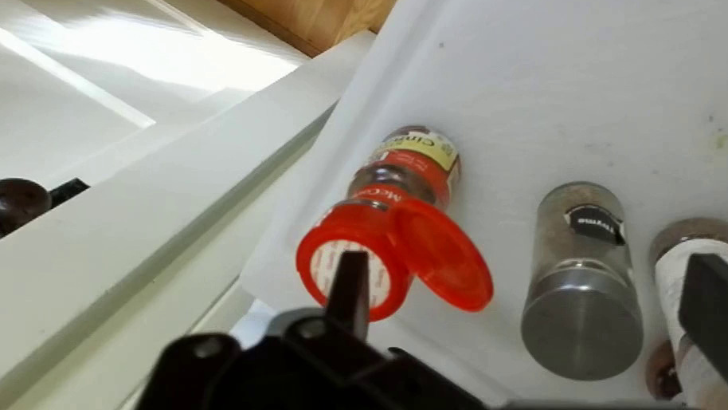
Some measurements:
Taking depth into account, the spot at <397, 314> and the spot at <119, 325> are 9.9 inches apart.
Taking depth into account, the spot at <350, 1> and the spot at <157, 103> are 20.2 inches apart.
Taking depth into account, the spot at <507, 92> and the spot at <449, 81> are 1.1 inches apart.
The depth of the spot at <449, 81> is 11.1 inches.
